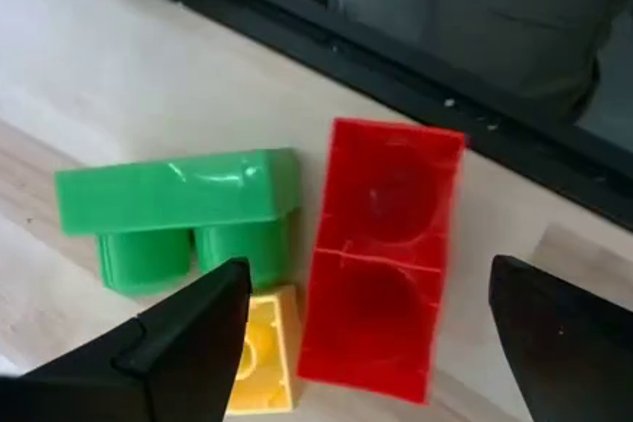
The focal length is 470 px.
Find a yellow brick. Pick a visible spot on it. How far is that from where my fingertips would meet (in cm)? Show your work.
Where the fingertips would meet: at (372, 276), depth ~ 11.0 cm
Yellow brick: at (265, 389), depth ~ 12.3 cm
Forward = object depth - fingertip depth = 12.3 - 11.0 = 1.3 cm
Right of the fingertips ~ -2.7 cm
Down from the fingertips ~ 3.2 cm
Total distance = sqrt(forward**2 + right**2 + down**2) = sqrt(1.3**2 + (-2.7)**2 + 3.2**2) = 4.4 cm
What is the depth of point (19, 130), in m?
0.164
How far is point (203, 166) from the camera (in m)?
0.119
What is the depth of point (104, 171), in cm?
12.5
